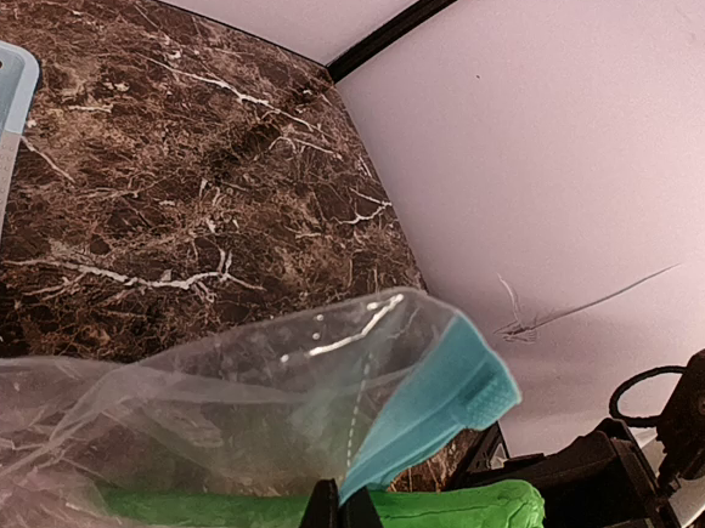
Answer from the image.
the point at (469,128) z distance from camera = 69 cm
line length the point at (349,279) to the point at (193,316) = 23 cm
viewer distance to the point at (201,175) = 37 cm
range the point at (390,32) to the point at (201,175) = 55 cm
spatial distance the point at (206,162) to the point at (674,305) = 69 cm
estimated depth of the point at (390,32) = 72 cm
